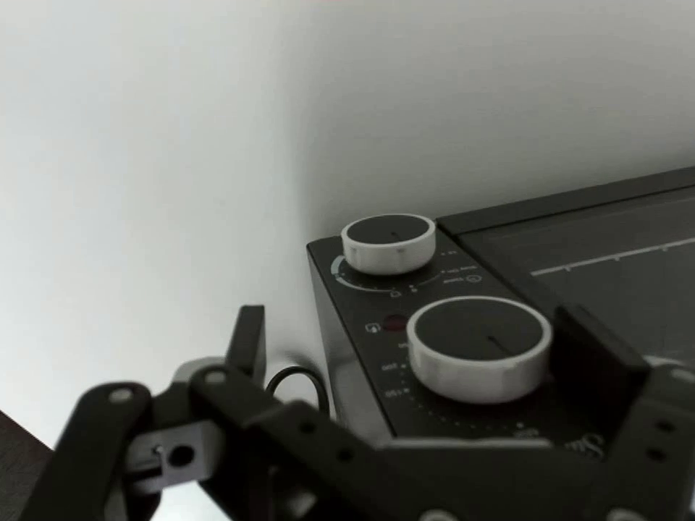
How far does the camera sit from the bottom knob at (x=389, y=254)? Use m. The distance between the lens and the bottom knob at (x=389, y=254) is 0.225 m.
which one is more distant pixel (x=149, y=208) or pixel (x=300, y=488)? Of the two, pixel (x=149, y=208) and pixel (x=300, y=488), the farther is pixel (x=149, y=208).
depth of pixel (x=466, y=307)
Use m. In this image, the depth of pixel (x=466, y=307) is roughly 0.174 m.
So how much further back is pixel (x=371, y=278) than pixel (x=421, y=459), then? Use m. The additional distance from the camera to pixel (x=371, y=278), beyond pixel (x=421, y=459), is 0.146 m.
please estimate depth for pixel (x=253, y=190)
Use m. Seen from the camera, pixel (x=253, y=190) lies at a depth of 0.296 m.
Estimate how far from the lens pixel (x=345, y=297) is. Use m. The camera's distance to pixel (x=345, y=297) comes out to 0.226 m.
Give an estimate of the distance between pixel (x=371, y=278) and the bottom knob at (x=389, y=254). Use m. Straight-line distance, pixel (x=371, y=278) to the bottom knob at (x=389, y=254): 0.019 m.
